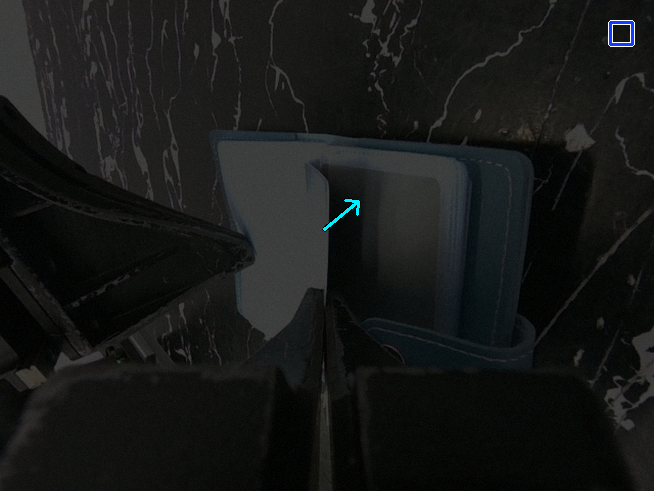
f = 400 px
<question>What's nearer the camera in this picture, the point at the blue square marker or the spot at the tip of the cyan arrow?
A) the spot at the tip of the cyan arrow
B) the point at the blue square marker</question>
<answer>B) the point at the blue square marker</answer>
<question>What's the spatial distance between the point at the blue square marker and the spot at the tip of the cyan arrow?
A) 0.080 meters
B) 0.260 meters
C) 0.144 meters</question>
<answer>A) 0.080 meters</answer>
